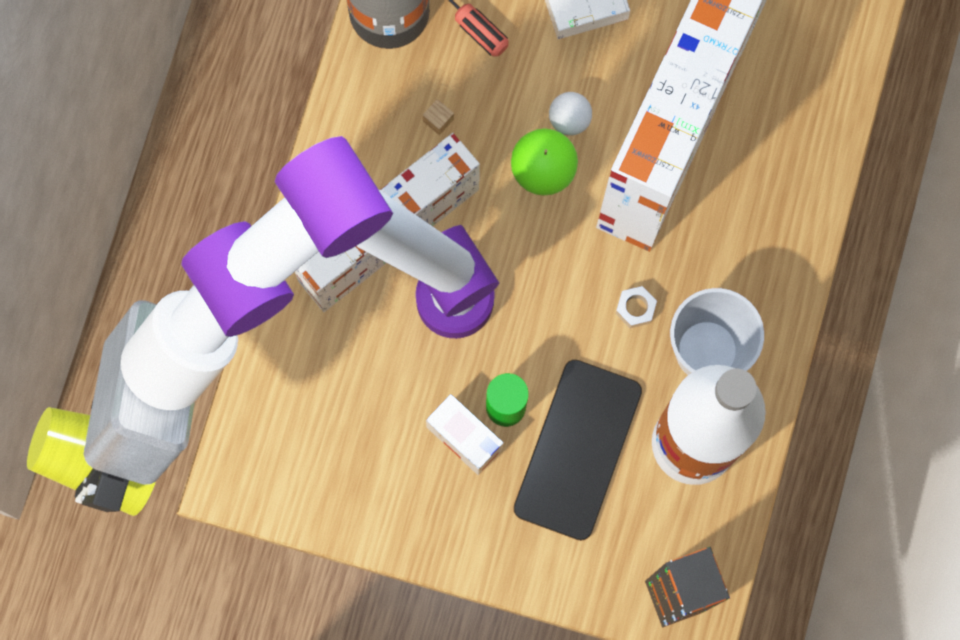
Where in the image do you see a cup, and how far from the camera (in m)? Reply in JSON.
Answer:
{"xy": [716, 331], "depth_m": 1.910}

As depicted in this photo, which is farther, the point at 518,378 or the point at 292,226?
the point at 518,378

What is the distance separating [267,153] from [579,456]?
3.550 ft

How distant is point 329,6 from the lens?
9.443 feet

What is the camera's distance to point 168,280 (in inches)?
110.30

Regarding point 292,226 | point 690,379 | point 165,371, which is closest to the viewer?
point 292,226

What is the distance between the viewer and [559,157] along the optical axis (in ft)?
6.196

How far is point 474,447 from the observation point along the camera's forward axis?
1.845 m

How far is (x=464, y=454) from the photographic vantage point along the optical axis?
184.4 cm

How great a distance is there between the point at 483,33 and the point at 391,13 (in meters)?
0.112

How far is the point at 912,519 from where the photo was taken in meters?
2.198

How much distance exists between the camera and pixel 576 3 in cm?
194.7

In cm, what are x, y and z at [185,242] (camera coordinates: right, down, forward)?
(-39.3, -10.3, 281.2)

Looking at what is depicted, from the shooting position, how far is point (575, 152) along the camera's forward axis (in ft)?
6.251

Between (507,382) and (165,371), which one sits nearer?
(165,371)

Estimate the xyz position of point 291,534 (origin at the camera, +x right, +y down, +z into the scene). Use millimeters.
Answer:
(-168, 191, 1875)

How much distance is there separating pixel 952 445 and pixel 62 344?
1.178 m

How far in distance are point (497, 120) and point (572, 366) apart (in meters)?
0.242

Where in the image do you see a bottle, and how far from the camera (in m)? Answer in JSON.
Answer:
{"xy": [708, 424], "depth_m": 1.670}
